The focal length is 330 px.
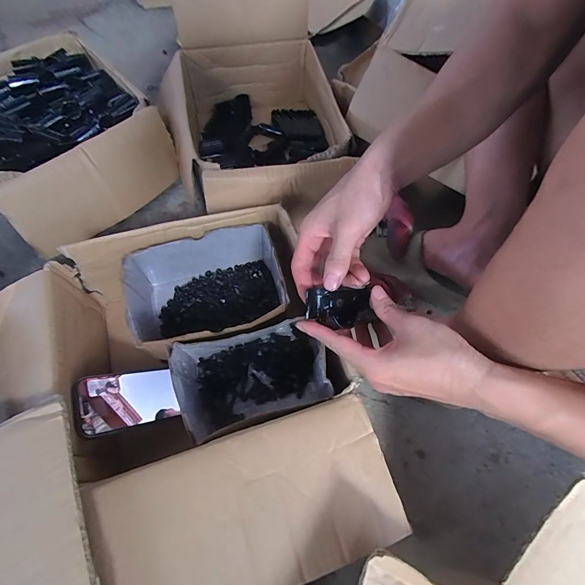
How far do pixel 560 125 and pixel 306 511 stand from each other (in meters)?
0.555

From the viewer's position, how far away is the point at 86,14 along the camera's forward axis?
1.011 metres

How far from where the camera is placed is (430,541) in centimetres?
41.1

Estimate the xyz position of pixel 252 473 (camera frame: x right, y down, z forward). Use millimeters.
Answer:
(-39, 176, 320)

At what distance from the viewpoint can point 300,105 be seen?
31.37 inches

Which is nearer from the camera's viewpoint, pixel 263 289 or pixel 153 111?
pixel 263 289

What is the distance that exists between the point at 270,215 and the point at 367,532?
1.327 feet

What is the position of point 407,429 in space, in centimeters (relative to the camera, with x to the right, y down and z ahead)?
(16.9, 20.0, 47.8)

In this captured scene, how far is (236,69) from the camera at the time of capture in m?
0.720

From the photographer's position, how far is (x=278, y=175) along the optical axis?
1.729 ft

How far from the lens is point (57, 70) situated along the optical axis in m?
0.660

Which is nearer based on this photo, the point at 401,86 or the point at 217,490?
the point at 217,490

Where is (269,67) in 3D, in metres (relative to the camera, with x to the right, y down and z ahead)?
(-0.052, -0.502, 0.732)

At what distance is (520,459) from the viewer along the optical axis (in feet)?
1.528

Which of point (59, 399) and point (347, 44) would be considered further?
point (347, 44)

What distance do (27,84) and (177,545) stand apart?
829 millimetres

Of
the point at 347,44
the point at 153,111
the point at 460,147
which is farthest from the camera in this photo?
the point at 347,44

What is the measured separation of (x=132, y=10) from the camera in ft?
3.262

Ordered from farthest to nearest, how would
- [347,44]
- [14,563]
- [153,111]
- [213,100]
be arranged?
1. [347,44]
2. [213,100]
3. [153,111]
4. [14,563]

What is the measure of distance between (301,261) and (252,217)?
175 mm

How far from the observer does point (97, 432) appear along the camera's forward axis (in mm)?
365

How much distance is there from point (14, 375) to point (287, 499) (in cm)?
34.9

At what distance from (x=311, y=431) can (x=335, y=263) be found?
173mm
